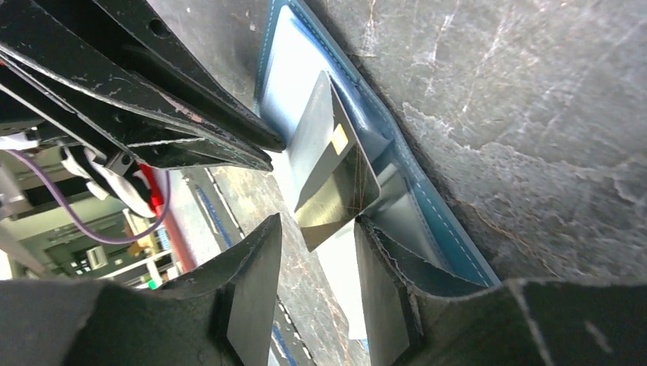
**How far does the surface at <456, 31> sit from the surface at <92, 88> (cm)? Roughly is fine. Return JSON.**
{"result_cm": 14}

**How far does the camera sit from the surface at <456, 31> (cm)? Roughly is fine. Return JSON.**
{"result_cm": 9}

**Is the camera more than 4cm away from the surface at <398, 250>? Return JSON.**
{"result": true}

